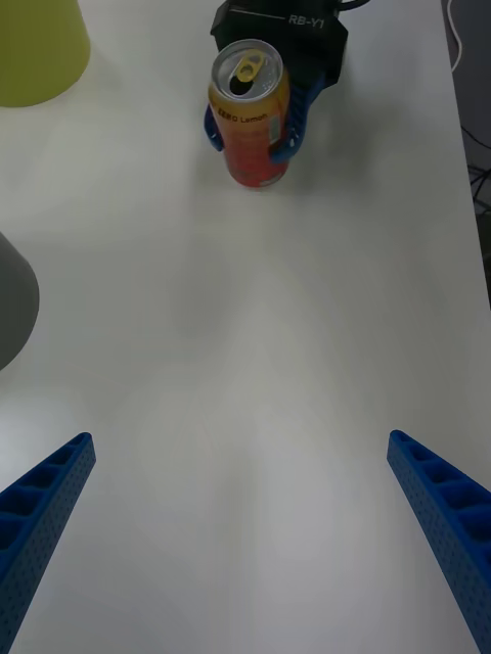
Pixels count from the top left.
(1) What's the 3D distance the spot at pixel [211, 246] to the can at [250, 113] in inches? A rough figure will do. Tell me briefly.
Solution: It comes to 5 inches.
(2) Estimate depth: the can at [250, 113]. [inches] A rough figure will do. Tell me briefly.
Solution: 11 inches, roughly.
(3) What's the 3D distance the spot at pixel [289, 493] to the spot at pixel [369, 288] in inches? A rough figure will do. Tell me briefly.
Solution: It's about 8 inches.
